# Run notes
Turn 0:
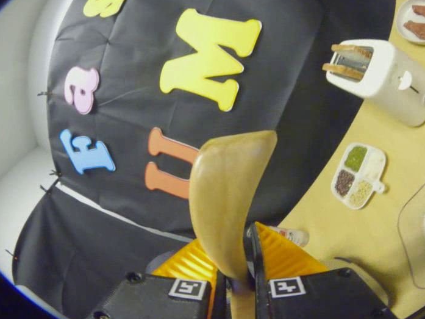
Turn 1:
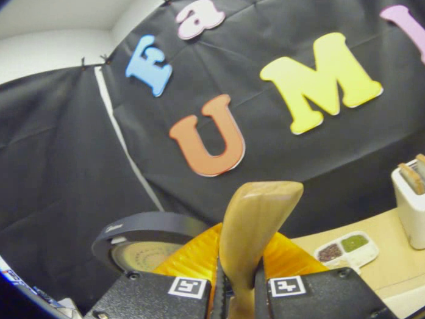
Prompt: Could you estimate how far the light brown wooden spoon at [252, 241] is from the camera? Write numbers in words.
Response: Eighty-three millimetres

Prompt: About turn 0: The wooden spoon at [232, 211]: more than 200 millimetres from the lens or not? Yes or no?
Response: No

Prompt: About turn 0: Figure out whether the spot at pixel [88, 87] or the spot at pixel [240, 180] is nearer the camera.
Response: The spot at pixel [240, 180]

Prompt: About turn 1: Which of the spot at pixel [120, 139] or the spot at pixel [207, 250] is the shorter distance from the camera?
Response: The spot at pixel [207, 250]

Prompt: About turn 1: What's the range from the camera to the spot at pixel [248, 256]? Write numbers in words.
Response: Eighty-four millimetres

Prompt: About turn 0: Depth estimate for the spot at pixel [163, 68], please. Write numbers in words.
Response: Six hundred twenty millimetres

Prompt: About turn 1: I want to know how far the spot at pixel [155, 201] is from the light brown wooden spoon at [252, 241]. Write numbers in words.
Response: Eight hundred eighty-two millimetres

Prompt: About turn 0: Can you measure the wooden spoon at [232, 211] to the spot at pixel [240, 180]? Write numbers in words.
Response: Fifteen millimetres

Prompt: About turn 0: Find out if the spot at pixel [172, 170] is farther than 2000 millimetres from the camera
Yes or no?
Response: No

